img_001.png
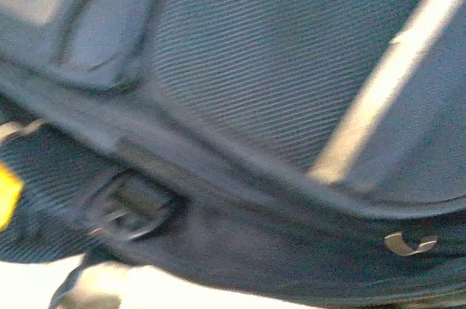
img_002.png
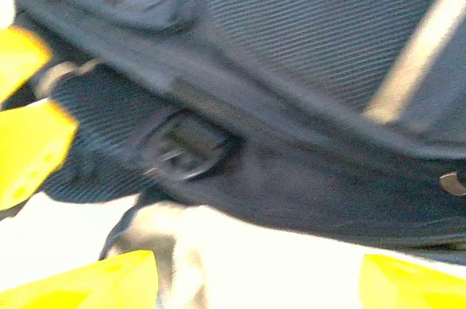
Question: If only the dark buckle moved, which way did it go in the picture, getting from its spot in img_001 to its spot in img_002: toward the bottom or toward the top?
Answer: toward the top

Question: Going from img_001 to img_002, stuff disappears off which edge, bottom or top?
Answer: top

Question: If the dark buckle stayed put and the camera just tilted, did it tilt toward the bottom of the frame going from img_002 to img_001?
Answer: no

